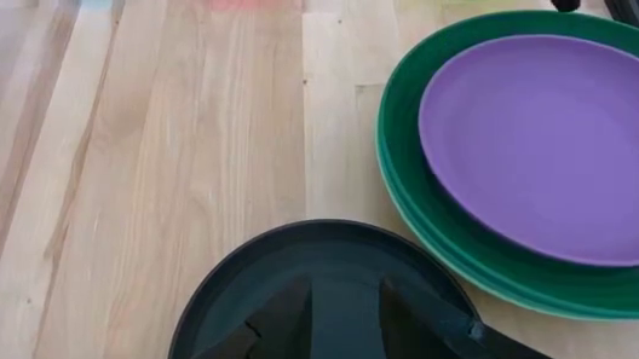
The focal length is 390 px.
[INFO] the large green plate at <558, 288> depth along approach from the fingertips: 10.2 centimeters
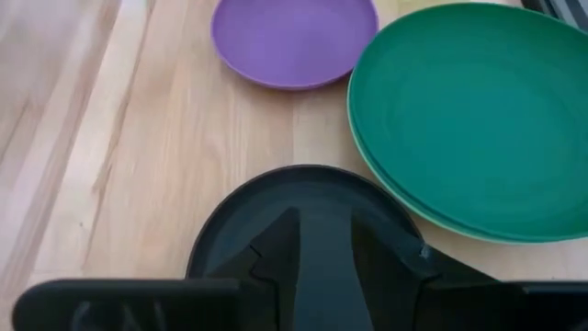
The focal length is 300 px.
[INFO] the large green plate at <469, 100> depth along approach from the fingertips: 21.4 centimeters
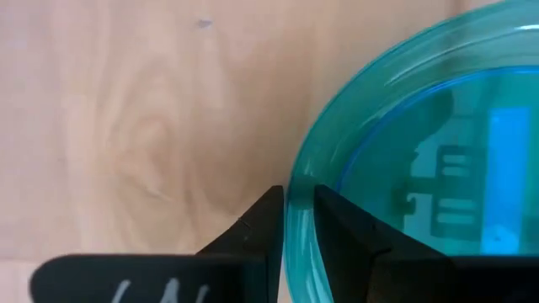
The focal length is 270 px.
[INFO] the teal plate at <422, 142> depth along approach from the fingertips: 0.7 centimeters
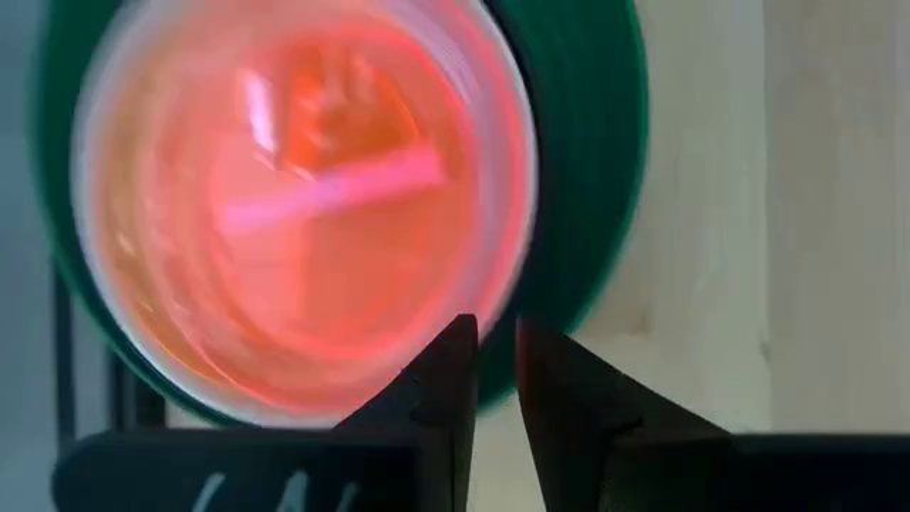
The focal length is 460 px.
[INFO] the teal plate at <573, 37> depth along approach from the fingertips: 8.7 centimeters
